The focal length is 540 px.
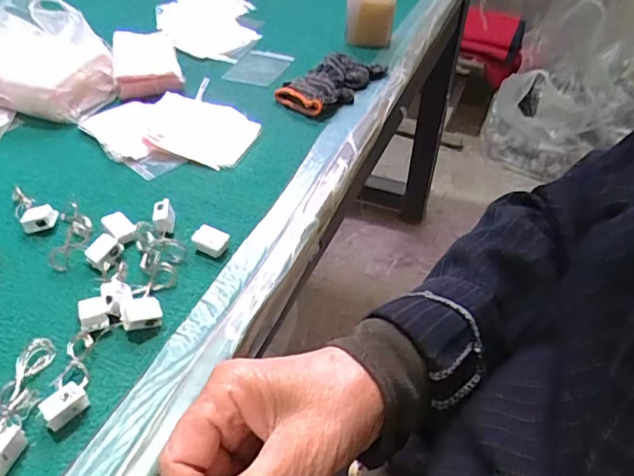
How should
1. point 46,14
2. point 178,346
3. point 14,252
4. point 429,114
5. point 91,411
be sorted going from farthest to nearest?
point 429,114
point 46,14
point 14,252
point 178,346
point 91,411

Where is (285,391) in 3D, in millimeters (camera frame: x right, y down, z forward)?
(-14, 68, 237)

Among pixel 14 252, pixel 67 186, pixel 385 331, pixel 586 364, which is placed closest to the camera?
pixel 586 364

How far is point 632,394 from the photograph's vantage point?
0.629 ft

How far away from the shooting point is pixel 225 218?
1.604ft

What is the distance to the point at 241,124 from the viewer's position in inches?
23.50

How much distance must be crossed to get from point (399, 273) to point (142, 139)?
818 mm

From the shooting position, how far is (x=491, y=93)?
1.70 m

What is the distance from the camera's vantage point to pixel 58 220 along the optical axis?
1.529 ft

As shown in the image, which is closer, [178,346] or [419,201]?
[178,346]

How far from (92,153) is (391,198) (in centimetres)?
91.7

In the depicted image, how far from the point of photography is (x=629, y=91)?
4.591ft

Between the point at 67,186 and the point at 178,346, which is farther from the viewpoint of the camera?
the point at 67,186

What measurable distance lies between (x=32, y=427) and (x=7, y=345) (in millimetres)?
78

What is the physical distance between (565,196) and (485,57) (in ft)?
4.20

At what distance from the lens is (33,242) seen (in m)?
0.45

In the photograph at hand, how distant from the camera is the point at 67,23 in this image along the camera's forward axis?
61.1 cm

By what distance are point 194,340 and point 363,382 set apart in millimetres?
180

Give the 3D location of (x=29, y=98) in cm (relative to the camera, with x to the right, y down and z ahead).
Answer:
(-32.4, -15.7, 58.8)

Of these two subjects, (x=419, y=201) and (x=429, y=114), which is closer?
(x=429, y=114)

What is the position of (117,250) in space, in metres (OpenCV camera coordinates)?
(-0.166, 0.010, 0.435)

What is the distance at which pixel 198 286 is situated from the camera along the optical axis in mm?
424

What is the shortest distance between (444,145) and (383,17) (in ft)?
2.88
